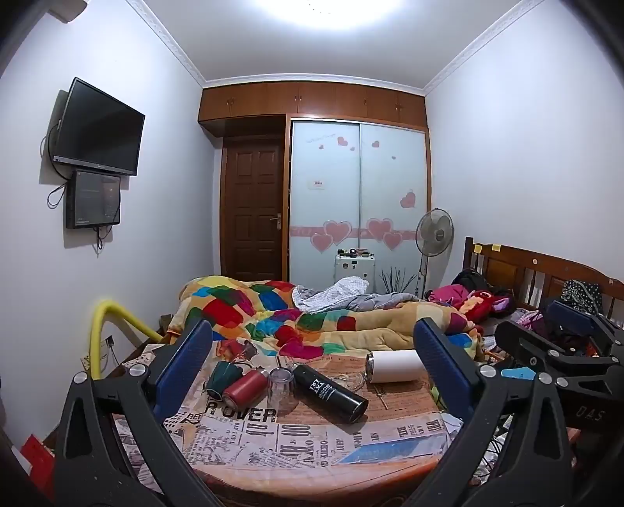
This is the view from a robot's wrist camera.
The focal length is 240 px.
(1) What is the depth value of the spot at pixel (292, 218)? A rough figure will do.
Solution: Estimated at 240 centimetres.
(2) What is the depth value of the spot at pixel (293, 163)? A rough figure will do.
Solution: Estimated at 232 centimetres.
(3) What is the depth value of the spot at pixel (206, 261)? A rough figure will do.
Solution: Estimated at 279 centimetres.
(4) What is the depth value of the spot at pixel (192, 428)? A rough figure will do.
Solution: Estimated at 36 centimetres.
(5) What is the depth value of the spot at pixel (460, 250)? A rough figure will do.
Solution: Estimated at 183 centimetres.
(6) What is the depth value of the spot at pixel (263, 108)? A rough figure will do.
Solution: Estimated at 218 centimetres.
